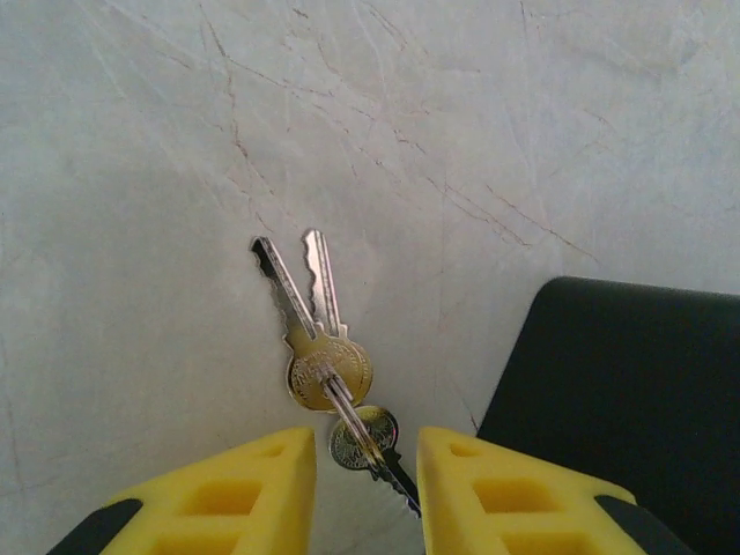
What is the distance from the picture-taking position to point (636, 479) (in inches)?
3.26

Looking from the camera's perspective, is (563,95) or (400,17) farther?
(563,95)

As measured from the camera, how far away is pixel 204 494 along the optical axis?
0.07 m

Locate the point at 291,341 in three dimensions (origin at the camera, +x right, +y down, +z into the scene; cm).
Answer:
(-1.5, 1.3, 9.6)

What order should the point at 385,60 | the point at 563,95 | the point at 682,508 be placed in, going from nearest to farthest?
the point at 682,508 < the point at 385,60 < the point at 563,95

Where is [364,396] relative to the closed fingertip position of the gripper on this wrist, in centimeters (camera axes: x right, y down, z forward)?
(0.0, -0.8, 1.1)

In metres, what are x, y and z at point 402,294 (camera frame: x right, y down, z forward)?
(0.009, 0.004, 0.106)

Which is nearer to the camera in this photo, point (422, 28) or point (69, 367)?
point (69, 367)

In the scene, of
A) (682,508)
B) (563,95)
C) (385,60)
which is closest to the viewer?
(682,508)

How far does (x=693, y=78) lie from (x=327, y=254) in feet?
0.45

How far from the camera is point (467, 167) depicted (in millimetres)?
111

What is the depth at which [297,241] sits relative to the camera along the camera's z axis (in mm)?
94

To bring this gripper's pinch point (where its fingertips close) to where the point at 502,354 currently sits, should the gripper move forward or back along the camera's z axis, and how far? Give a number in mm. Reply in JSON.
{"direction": "forward", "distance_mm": 29}

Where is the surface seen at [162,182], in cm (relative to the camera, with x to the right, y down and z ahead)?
(-3.7, -1.8, 8.3)

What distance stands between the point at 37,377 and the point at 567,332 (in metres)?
0.11

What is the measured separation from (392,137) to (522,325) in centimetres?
6.2

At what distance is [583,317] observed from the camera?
107 mm

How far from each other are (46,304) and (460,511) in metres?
0.07

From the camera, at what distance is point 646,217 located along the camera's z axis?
0.465ft

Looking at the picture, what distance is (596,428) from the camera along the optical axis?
93 millimetres

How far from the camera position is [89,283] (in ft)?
0.26

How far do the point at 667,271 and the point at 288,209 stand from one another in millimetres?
129

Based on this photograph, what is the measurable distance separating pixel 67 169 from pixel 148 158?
0.01 metres

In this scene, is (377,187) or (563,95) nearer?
(377,187)

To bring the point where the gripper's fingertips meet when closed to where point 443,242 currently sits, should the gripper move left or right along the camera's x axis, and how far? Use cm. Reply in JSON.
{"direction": "right", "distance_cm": 1.9}

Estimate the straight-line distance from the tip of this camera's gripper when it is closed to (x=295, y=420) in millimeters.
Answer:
17

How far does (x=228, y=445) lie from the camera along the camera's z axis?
9.3 centimetres
